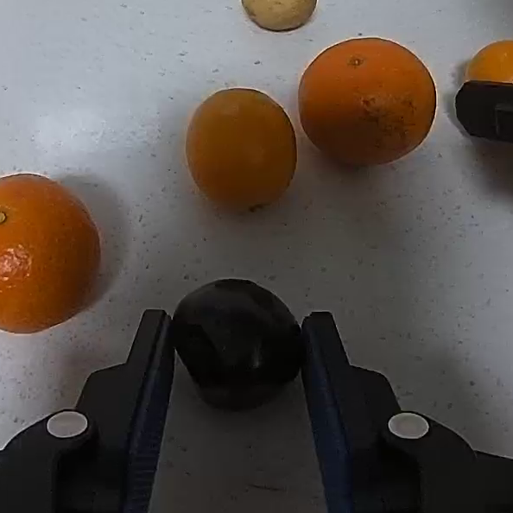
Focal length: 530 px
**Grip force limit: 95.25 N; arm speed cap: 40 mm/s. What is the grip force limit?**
95.25 N

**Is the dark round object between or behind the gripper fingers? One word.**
Between

**I'd like to know the width of the dark round fruit at x=237, y=342. Give it in cm. Answer in JSON.**
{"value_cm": 2.6}

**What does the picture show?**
A black gripper closes around a dark round object on a speckled pale surface, with several orange fruits nearby.

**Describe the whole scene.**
Several orange, round fruits are spread over a pale, speckled surface, with part of a tan object at the top edge. At the bottom, two black gripper fingers sit either side of a dark, shiny round object. Part of another black object is at the right edge, in front of an orange item.

